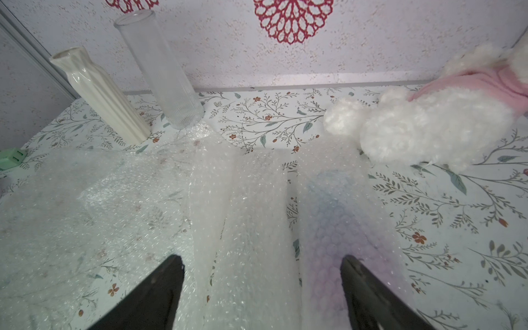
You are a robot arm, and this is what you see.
To reach the cream ribbed vase, the bubble wrap @ (x=345, y=225) would have to move horizontally in the image, toward the left.
the depth move for the cream ribbed vase to reach the bubble wrap @ (x=345, y=225), relative to the camera, is closer
the on-screen vertical direction for getting the bubble wrap @ (x=345, y=225) to the cream ribbed vase is up
